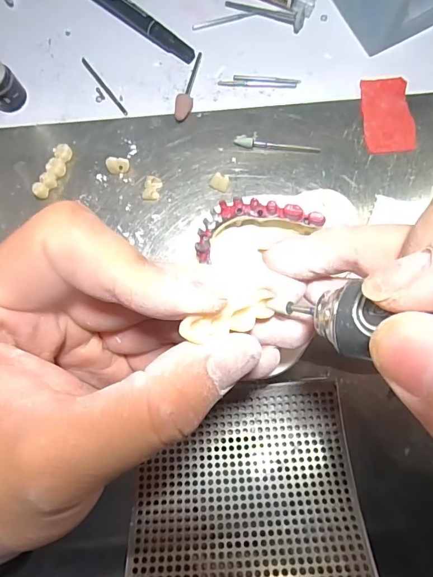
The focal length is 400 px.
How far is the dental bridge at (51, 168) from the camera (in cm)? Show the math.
Edge pixels: (68, 145), (37, 198)
Actual size ≈ 3.4 cm
Size in the image = √((68 − 37)² + (198 − 145)²) = 61 px
Distance = focal length × actual size / size in the image = 400 × 3.4 / 61 = 22.3 cm
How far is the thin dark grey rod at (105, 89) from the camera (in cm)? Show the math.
Edge pixels: (81, 58), (127, 115)
Actual size ≈ 4.2 cm
Size in the image = √((127 − 81)² + (115 − 58)²) = 73 px
Distance = focal length × actual size / size in the image = 400 × 4.2 / 73 = 23.0 cm
